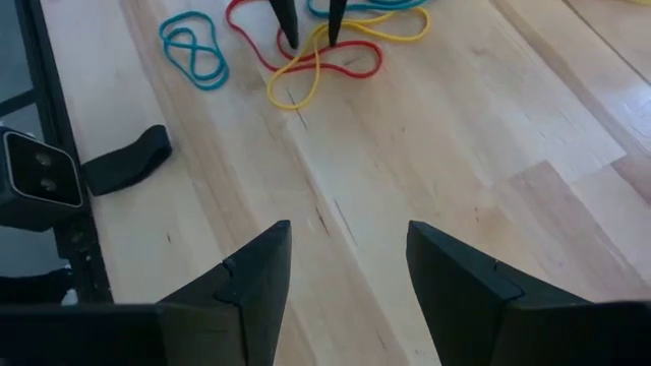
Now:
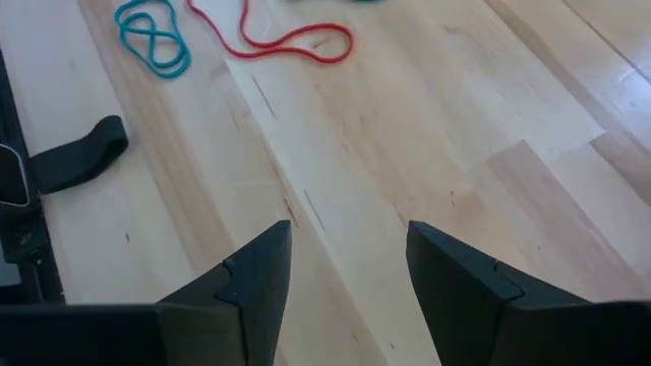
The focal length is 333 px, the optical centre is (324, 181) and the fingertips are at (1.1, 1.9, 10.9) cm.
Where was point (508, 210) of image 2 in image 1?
[529, 227]
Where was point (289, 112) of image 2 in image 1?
[321, 125]
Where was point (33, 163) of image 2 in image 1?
[85, 166]
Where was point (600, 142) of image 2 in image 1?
[621, 164]
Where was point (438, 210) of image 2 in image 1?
[464, 225]
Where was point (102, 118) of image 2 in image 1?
[148, 127]
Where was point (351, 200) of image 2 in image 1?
[379, 212]
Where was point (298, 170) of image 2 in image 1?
[329, 181]
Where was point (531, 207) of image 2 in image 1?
[552, 225]
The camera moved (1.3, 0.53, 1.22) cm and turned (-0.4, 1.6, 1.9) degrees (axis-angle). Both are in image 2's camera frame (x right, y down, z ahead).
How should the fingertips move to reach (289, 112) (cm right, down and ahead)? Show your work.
In image 1: (321, 125)
Lens distortion: small
With the camera's turn undone = (321, 125) rotated by (0.4, -1.6, -1.9) degrees = (310, 123)
Disparity in x = 310 - 289 = 21 px
Pixels from centre = 310 - 324 = -14 px
Depth = (focal length * move right - pixels from centre * move ahead) / disparity = (333 * 1.3 - (-14) * 1.22) / 21 = (432.9 - (-17.08)) / 21 = 449.98 / 21 = 21.4 cm
Right of the camera = (x - centre x) * depth / focal length = (289 - 324) * 21.4 / 333 = -2.2 cm
Down from the camera = (y - centre y) * depth / focal length = (112 - 181) * 21.4 / 333 = -4.4 cm
Offset = (right, down, depth) - fingertips = (-2.2, -4.4, 21.4) - (1.1, 1.9, 10.9) = (-3.3, -6.3, 10.5) cm
Between the fingers? no
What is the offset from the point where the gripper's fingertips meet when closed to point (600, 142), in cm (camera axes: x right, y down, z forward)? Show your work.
In image 1: (621, 164)
Lens distortion: small
With the camera's turn undone = (621, 164) rotated by (0.4, -1.6, -1.9) degrees = (604, 153)
Disparity in y = 153 - 142 = 11 px
Pixels from centre = 153 - 181 = -28 px
Depth = (focal length * move down - pixels from centre * move ahead) / disparity = (333 * 0.53 - (-28) * 1.22) / 11 = (176.49 - (-34.16)) / 11 = 210.65 / 11 = 19.2 cm
Right of the camera: about 16.2 cm
Down from the camera: about -2.2 cm
Offset = (right, down, depth) - fingertips = (16.2, -2.2, 19.2) - (1.1, 1.9, 10.9) = (15.1, -4.1, 8.3) cm
Between the fingers? no
